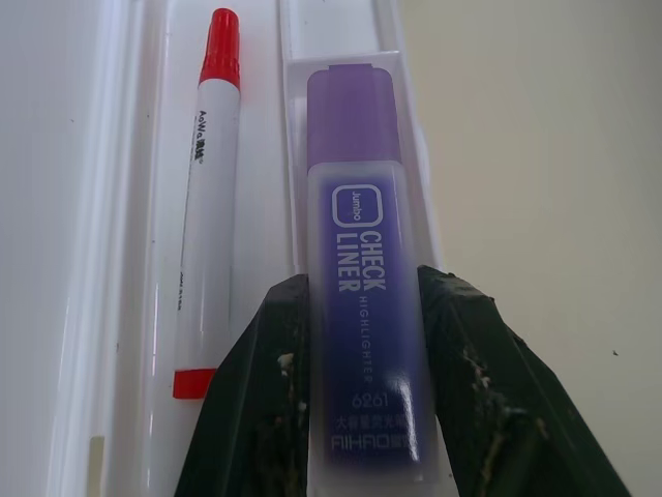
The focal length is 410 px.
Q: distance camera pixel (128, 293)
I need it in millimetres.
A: 112 mm.
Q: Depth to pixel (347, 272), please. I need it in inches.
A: 3.4 in.
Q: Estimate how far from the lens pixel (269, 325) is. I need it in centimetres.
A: 7.4 cm.
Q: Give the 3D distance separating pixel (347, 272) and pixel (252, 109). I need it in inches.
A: 3.0 in.
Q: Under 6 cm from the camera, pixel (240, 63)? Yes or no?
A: No.
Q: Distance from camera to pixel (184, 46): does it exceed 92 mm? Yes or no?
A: Yes.
